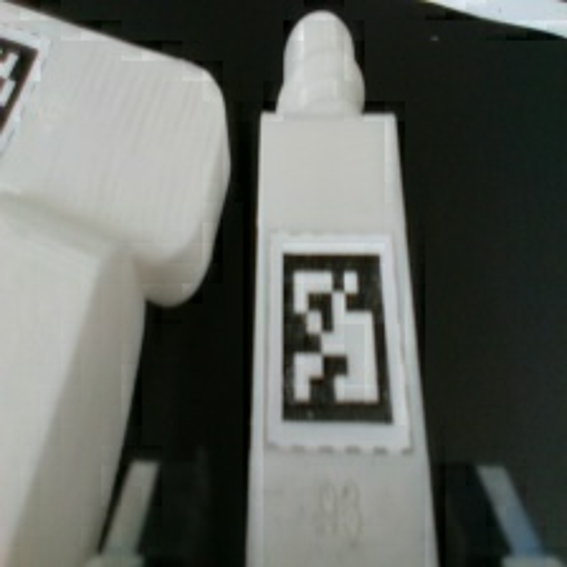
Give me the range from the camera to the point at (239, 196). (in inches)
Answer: About 4.7 inches.
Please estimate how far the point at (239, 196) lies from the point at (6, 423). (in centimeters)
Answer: About 7.1 centimeters.
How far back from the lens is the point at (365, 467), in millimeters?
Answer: About 68 millimeters.
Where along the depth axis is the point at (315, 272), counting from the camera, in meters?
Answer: About 0.079 meters.
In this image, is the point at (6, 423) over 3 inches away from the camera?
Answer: No.
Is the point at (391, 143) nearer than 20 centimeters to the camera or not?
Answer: Yes.
